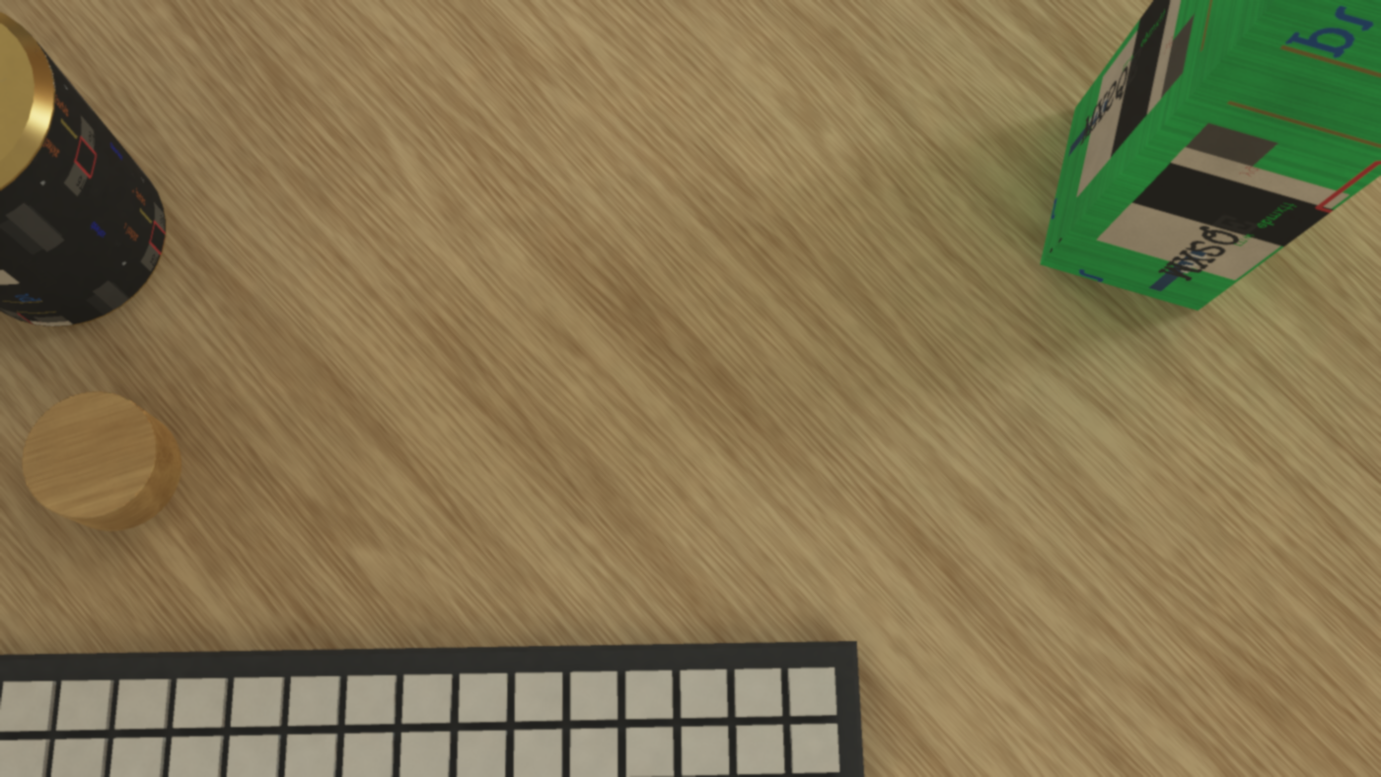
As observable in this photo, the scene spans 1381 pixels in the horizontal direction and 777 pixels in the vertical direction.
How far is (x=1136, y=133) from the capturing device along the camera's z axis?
0.420 metres

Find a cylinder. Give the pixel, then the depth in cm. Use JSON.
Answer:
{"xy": [102, 461], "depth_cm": 43.6}

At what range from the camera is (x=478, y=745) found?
427 millimetres

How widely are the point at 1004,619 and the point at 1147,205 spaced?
15.8cm

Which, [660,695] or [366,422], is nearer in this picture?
[660,695]

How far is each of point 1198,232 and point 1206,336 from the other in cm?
7.1

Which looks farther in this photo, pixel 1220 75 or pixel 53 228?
pixel 53 228

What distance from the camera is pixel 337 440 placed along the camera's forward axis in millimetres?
470

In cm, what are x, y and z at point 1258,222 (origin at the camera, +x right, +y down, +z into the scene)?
(19.3, -5.7, 42.9)

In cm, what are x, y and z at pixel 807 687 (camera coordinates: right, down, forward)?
(4.1, 10.4, 43.9)

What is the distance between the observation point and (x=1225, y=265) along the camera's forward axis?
0.464 metres

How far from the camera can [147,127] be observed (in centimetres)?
50.0

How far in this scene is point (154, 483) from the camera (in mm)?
441

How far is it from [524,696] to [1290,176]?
30.3 centimetres

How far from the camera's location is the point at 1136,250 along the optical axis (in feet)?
1.550

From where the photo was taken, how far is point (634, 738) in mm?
431

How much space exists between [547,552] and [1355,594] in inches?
12.02
